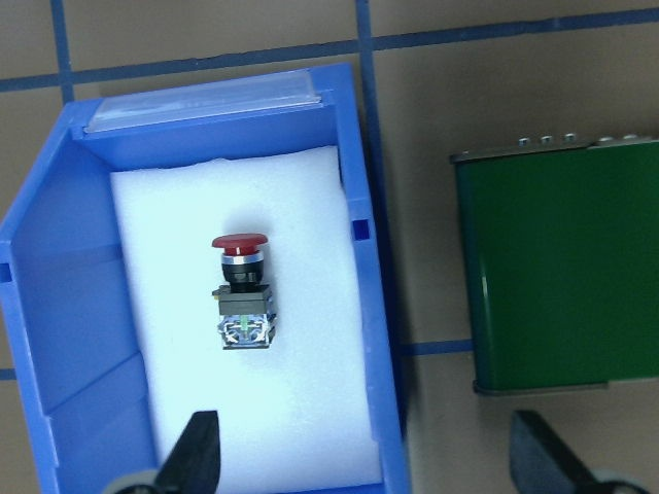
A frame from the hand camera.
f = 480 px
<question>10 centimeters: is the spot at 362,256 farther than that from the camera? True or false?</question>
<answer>True</answer>
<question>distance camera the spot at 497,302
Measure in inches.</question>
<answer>I'd say 12 inches.</answer>
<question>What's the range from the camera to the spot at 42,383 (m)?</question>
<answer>I'd estimate 0.26 meters.</answer>
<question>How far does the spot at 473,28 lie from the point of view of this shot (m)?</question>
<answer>0.36 meters or so.</answer>
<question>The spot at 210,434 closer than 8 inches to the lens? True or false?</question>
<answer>True</answer>
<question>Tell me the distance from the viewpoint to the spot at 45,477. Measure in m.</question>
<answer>The depth is 0.26 meters.</answer>
